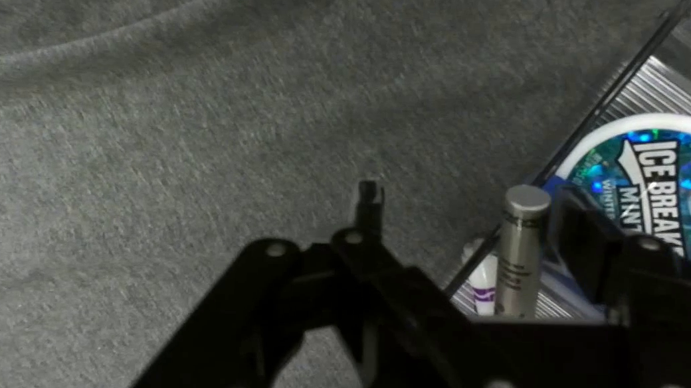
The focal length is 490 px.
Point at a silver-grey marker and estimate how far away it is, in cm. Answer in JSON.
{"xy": [519, 255], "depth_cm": 16.3}
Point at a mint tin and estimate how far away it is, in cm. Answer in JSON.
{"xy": [678, 189], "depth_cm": 18.5}
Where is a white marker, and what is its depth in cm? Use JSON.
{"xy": [482, 285], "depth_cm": 22.3}
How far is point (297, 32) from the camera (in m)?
0.231
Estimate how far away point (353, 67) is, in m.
0.231
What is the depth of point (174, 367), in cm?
8.0
